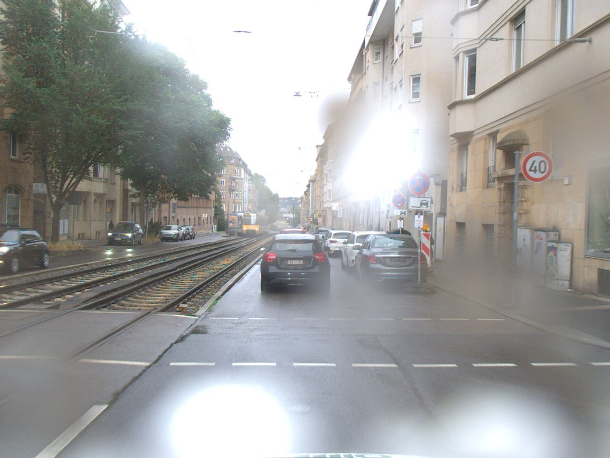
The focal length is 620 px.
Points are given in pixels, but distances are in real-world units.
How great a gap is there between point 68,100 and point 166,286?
1691 centimetres

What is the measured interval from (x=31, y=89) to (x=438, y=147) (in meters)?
19.6

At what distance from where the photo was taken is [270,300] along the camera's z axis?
1414 centimetres

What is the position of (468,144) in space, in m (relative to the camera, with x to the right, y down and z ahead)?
(6.46, -3.16, 24.19)

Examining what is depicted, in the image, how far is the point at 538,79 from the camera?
16902 mm

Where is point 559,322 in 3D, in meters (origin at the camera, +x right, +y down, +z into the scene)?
(4.15, 1.45, 10.00)

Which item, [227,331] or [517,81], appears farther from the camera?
[517,81]

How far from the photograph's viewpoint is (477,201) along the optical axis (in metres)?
22.0

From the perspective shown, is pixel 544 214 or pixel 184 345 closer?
pixel 184 345

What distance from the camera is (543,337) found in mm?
8926

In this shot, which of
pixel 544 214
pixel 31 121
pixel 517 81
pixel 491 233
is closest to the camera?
pixel 544 214

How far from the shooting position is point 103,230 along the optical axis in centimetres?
5317

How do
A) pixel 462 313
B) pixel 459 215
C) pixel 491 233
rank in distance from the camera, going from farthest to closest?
pixel 459 215, pixel 491 233, pixel 462 313

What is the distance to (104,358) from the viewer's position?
23.3 ft

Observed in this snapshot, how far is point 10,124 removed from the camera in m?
28.6

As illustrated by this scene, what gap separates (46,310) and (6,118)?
2276 cm

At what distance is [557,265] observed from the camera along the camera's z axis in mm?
14342

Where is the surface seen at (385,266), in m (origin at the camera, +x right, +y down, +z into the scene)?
(2.08, 0.94, 15.93)

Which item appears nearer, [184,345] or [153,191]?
[184,345]

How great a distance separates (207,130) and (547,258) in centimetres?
3909

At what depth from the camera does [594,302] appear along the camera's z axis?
1216cm

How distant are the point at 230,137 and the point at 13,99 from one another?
25572 mm

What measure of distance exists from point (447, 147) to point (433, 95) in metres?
2.62
